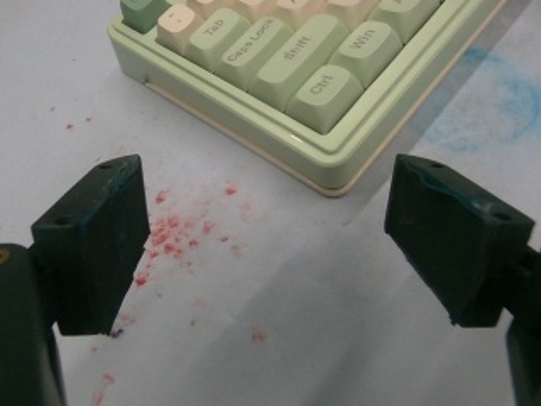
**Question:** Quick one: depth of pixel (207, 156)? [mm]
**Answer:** 162

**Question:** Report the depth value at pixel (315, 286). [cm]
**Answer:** 12.5

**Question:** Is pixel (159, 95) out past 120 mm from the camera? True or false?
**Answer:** true

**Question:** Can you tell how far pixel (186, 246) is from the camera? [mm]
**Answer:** 144

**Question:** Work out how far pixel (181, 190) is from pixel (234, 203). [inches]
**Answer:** 1.0

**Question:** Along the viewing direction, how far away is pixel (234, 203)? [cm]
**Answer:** 14.8

